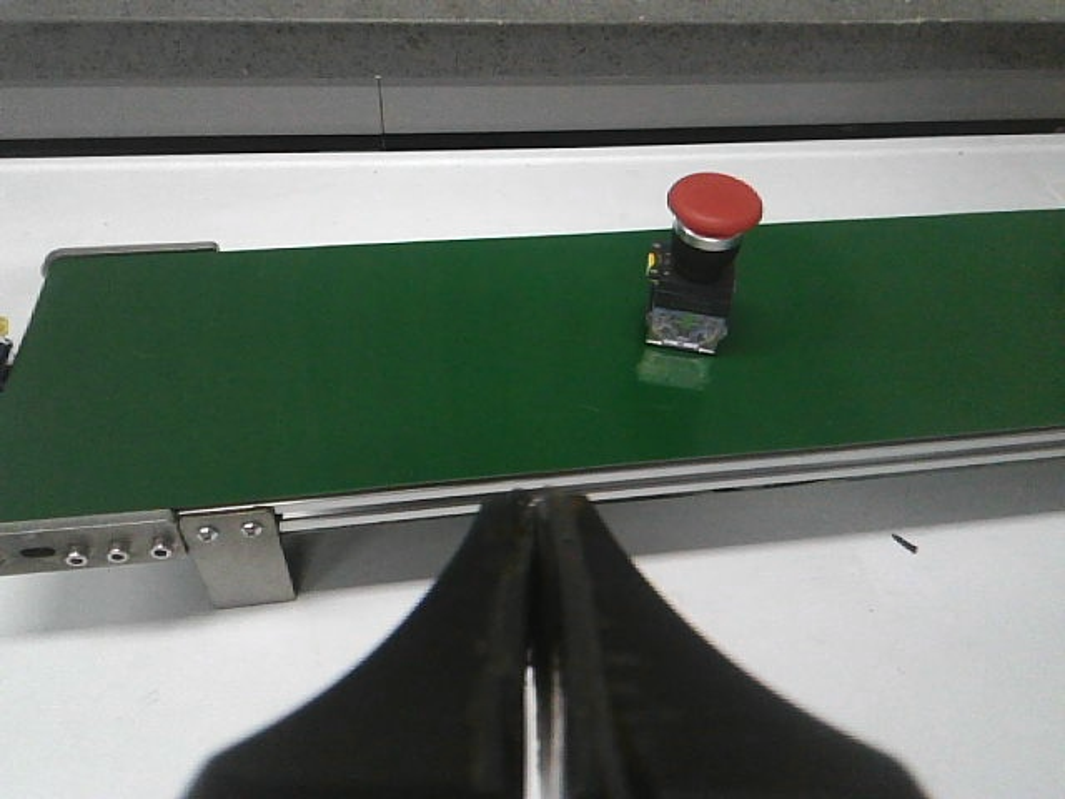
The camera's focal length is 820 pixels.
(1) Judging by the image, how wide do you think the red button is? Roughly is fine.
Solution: 4 centimetres
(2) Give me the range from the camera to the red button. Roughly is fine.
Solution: 33 centimetres
